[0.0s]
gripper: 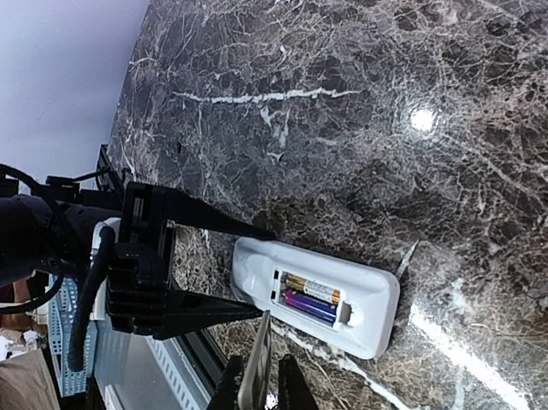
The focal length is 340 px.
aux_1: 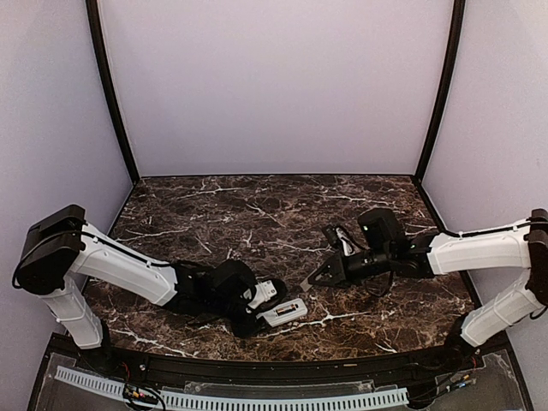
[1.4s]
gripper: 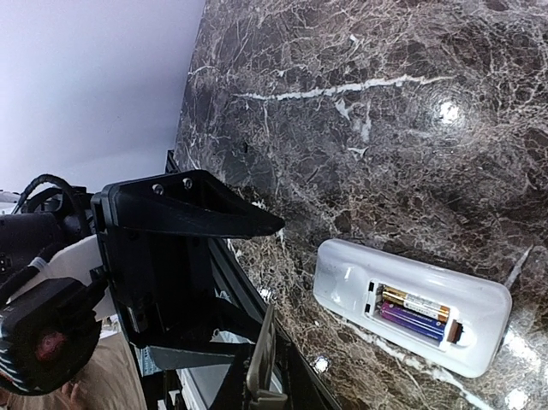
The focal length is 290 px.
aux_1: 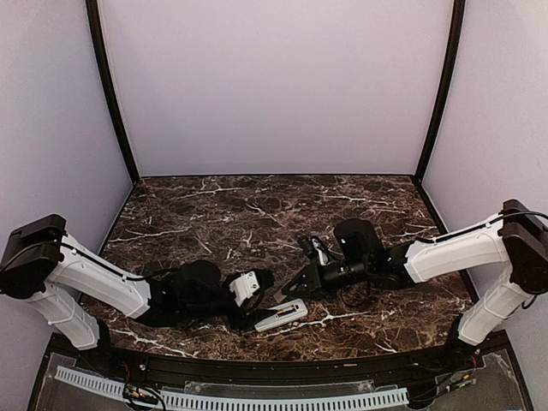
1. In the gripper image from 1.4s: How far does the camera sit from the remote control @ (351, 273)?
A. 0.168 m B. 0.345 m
A
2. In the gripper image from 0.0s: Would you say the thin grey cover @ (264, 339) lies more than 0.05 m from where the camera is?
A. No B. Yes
B
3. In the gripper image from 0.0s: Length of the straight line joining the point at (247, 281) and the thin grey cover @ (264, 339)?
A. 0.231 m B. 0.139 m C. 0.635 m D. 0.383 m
B
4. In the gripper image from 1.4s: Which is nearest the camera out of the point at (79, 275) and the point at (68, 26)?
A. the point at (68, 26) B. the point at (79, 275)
B
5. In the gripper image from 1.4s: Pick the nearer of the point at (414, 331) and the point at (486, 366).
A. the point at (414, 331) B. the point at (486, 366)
B
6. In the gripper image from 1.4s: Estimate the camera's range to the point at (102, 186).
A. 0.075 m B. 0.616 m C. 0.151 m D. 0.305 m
B
